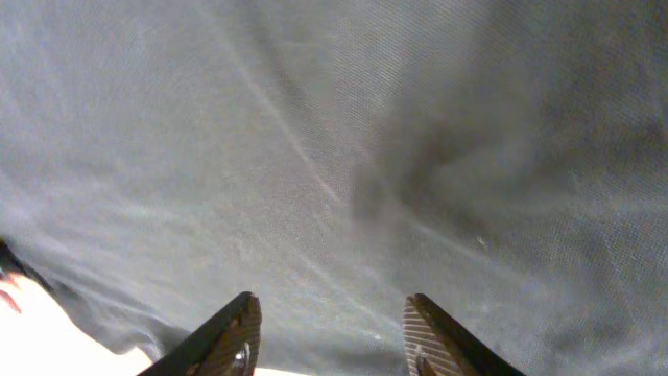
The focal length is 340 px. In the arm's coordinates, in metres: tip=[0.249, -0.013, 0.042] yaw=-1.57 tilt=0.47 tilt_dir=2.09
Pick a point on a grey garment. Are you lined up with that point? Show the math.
Grey garment: pixel (335, 156)
Where the gripper would land: (385, 201)
Offset right in the picture ~ -0.022 m
Offset up in the picture ~ 0.015 m
Picture right, in the arm's axes = (cos(yaw), sin(yaw)) = (cos(-1.57), sin(-1.57)) = (0.001, -1.000)
Picture up, in the arm's axes = (-sin(yaw), cos(yaw)) = (1.000, 0.001)
Move = offset right * picture right + offset up * picture up = -0.022 * (0.001, -1.000) + 0.015 * (1.000, 0.001) = (0.015, 0.022) m
Target = tip + move = (0.249, -0.013) + (0.015, 0.022) = (0.264, 0.009) m
Distance to move = sqrt(0.015**2 + 0.022**2) = 0.027 m
Lined up (within 0.02 m)? 0.027 >= 0.02, so no
